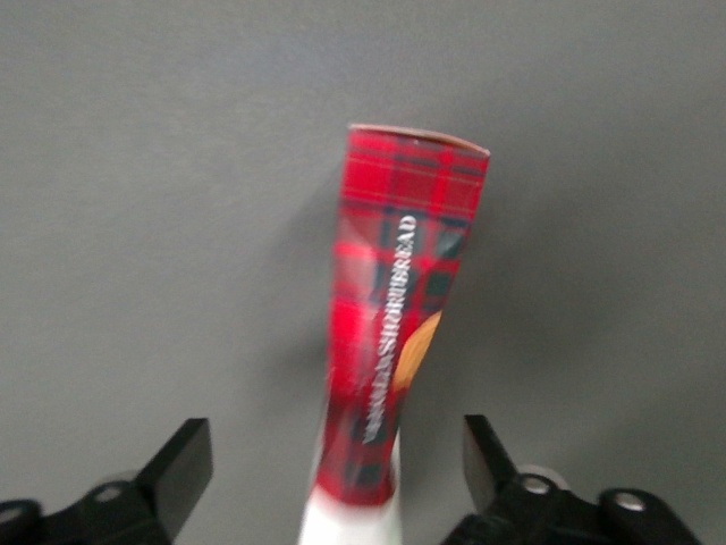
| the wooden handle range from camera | No wooden handle in view. |
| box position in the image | x=403, y=308 |
